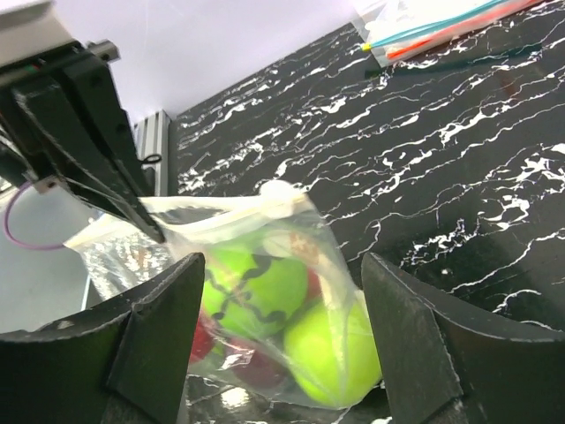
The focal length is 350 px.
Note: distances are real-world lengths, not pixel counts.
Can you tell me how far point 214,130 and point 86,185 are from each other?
0.426m

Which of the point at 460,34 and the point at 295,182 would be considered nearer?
the point at 295,182

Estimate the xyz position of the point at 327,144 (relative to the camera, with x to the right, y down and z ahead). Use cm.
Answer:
(5.9, -10.3, 50.1)

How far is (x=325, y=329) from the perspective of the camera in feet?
0.774

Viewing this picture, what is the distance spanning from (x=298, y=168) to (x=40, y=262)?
1.633ft

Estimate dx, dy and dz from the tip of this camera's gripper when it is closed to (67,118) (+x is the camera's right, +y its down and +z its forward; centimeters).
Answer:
(-12.7, -7.7, 5.3)

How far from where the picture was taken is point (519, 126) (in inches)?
15.38

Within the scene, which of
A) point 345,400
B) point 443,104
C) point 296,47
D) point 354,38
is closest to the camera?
point 345,400

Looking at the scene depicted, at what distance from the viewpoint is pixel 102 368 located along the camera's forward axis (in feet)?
0.220

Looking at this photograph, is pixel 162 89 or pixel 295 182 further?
pixel 162 89

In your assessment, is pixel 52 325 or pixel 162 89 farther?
pixel 162 89

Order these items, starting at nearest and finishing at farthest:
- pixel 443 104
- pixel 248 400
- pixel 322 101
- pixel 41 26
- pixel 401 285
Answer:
pixel 401 285 → pixel 41 26 → pixel 248 400 → pixel 443 104 → pixel 322 101

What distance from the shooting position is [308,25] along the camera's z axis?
72.1 cm

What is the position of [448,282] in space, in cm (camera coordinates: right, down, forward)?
(15.1, 6.2, 32.1)

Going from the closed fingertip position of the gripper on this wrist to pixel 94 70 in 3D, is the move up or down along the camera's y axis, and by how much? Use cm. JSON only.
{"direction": "up", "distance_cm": 10.6}

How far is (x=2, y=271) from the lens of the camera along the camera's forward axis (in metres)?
0.647

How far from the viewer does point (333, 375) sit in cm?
23.7

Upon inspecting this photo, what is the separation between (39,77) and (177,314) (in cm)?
16.9

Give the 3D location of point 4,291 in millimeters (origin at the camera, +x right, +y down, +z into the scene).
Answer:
(-496, 134, 602)

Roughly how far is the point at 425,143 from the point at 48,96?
0.390m

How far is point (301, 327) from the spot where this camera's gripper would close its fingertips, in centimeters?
10.9

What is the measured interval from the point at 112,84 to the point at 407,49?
0.480 meters

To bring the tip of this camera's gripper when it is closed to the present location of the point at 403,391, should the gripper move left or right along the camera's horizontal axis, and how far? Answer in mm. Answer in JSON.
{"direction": "right", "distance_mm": 35}

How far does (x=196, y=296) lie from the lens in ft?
0.451

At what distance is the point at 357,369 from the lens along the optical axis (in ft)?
0.789

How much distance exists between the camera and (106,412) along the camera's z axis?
2.78 inches

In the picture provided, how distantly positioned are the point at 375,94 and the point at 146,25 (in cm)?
46.7
